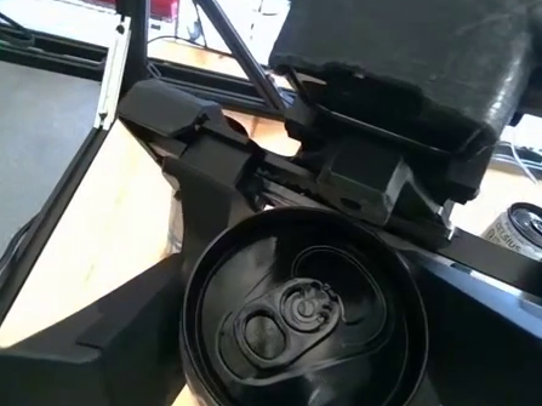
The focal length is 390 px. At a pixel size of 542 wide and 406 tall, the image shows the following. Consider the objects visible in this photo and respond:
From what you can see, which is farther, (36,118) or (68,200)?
(36,118)

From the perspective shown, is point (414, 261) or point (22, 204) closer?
point (414, 261)

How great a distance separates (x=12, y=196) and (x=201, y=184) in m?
1.473

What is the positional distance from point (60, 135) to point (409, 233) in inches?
68.50

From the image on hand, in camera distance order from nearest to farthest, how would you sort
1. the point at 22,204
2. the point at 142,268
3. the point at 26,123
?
1. the point at 142,268
2. the point at 22,204
3. the point at 26,123

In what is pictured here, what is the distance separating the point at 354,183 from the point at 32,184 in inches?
60.56

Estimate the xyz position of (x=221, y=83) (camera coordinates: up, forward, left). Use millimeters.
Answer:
(182, 592, 75)

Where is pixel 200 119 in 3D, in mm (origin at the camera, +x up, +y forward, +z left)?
(26, 123, 22)

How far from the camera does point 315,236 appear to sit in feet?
0.322

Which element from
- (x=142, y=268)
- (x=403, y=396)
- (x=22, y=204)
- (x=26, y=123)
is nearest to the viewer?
(x=403, y=396)

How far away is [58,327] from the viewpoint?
6.4 cm

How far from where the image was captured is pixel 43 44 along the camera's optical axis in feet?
1.825

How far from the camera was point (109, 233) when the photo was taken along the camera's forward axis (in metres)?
0.390

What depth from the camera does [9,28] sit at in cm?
54.9

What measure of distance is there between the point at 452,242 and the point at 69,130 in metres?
1.772

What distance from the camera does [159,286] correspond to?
8.2 cm

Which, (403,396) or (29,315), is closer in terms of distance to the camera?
(403,396)

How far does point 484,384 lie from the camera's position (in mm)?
72

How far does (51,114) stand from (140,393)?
1879mm

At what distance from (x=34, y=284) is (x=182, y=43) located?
0.461 m

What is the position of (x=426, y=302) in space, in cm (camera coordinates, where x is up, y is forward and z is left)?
(-2.2, 9.0, -3.5)

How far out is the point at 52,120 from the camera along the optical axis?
1.634m

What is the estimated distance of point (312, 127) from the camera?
0.394 feet
